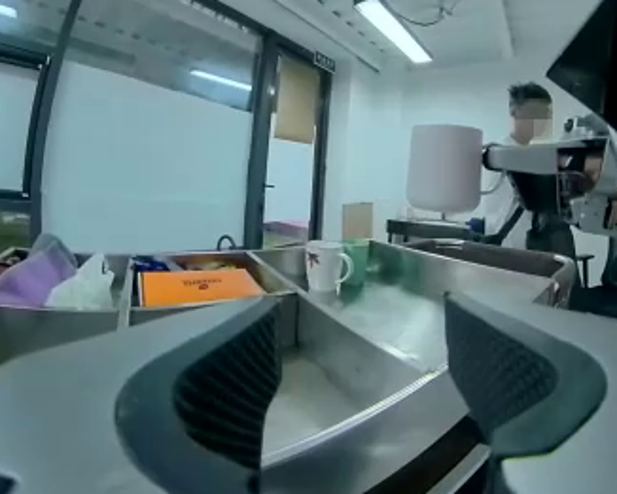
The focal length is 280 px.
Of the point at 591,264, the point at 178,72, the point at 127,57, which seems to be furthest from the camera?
the point at 591,264

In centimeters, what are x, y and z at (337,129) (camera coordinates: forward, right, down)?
(300.7, 31.3, -130.9)

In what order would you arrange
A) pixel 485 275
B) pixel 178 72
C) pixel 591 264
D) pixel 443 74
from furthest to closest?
pixel 443 74 > pixel 591 264 > pixel 178 72 > pixel 485 275

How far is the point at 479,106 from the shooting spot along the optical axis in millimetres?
2571

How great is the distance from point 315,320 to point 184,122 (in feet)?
7.210

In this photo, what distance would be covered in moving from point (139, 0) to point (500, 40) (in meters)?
3.308

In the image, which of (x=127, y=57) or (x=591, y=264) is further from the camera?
(x=591, y=264)

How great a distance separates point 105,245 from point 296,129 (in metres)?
2.017

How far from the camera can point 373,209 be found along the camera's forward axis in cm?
350.1

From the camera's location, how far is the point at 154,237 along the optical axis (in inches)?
83.86

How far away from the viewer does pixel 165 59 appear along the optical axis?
1.765m

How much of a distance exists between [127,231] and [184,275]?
192.8 centimetres

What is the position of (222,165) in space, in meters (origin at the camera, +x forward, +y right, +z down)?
(2.389, -0.761, -0.671)

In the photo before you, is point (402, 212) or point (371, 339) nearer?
point (371, 339)

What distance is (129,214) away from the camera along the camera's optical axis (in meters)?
1.955

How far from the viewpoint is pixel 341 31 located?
2.357 m

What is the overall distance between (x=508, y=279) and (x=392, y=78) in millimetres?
3460

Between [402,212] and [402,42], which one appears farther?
[402,212]

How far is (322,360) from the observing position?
0.372 metres

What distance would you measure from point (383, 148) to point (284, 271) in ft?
10.220

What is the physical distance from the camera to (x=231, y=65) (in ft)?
7.079

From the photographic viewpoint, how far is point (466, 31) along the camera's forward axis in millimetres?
2071

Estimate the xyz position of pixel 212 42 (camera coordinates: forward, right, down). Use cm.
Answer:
(196.1, -88.2, -164.6)
